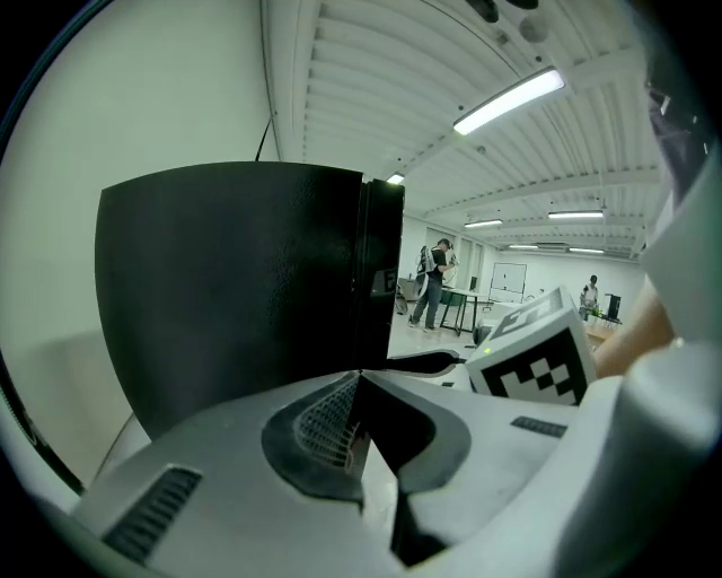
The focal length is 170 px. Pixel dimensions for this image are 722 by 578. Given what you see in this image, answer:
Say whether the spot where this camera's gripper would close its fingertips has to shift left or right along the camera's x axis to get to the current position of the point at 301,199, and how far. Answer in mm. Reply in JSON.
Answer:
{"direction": "left", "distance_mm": 63}

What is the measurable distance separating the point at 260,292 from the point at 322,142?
338.6cm

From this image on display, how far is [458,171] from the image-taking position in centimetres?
267.3

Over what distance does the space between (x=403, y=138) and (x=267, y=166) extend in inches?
118.94

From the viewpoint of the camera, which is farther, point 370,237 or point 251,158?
point 251,158

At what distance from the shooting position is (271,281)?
153mm

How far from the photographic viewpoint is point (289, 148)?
210.9cm

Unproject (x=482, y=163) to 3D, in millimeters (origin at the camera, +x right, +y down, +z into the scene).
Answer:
(2140, -2220, 2218)

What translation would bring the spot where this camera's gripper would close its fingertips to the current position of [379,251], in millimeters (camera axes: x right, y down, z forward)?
(11, -91, 57)

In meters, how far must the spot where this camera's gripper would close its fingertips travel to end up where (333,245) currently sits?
0.11

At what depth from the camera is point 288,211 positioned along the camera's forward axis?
0.472 ft

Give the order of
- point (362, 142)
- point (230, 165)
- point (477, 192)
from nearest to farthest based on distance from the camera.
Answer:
point (230, 165) → point (362, 142) → point (477, 192)

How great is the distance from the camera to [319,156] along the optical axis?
2784 mm

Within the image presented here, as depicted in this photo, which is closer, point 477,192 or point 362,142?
point 362,142

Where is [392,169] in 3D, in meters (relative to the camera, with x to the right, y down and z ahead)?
(0.646, -2.462, 3.080)

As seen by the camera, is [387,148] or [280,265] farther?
[387,148]

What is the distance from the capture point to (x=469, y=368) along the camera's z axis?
0.09 metres

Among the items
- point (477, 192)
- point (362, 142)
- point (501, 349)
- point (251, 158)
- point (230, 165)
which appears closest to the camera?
point (501, 349)

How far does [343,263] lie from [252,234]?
92 mm

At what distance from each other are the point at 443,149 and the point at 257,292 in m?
3.03

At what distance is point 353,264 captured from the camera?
0.543 ft

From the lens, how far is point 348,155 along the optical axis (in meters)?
2.71

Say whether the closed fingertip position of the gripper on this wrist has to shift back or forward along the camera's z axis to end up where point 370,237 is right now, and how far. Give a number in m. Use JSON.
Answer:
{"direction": "forward", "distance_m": 0.054}

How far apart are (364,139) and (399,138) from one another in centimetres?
55.7

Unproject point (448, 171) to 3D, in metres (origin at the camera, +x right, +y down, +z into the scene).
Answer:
(1.730, -2.331, 2.758)

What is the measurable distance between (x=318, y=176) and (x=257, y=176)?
5.9cm

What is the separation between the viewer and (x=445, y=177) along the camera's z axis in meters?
3.02
